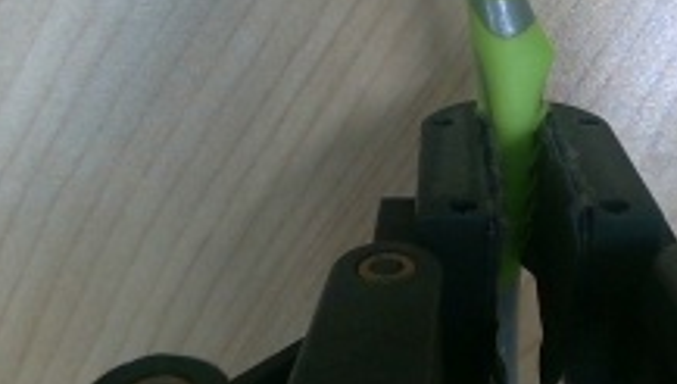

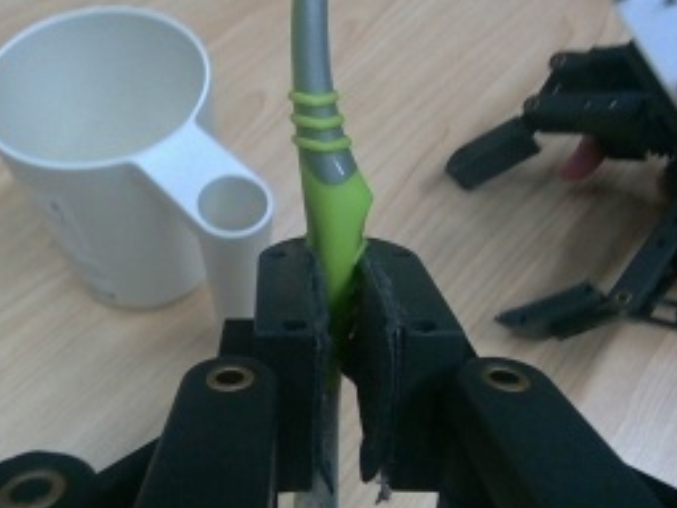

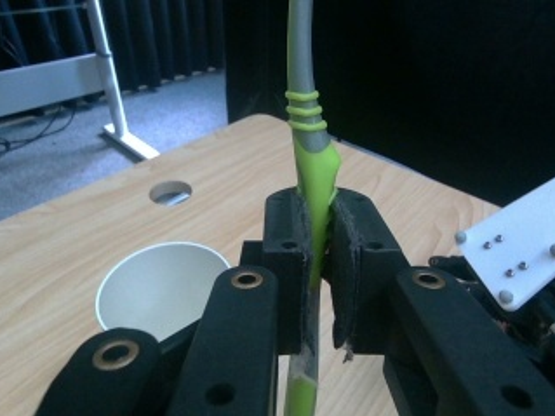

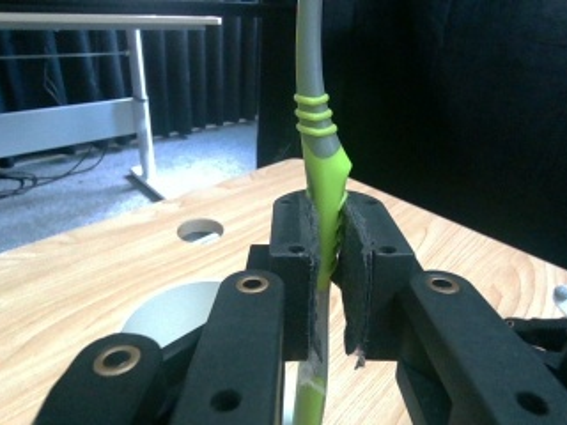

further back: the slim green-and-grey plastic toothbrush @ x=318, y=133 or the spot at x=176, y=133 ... the spot at x=176, y=133
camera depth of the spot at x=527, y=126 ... 107.4 cm
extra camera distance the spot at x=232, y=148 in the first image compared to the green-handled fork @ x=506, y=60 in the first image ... 4.3 cm
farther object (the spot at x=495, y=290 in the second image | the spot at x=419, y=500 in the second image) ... the spot at x=495, y=290 in the second image
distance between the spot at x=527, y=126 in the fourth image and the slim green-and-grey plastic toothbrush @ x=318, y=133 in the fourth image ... 121.6 cm
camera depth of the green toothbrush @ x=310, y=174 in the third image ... 9.7 cm
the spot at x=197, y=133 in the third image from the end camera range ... 17.1 cm
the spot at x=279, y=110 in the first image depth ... 12.1 cm
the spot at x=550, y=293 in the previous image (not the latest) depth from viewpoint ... 19.4 cm
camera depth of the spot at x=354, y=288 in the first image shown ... 7.1 cm
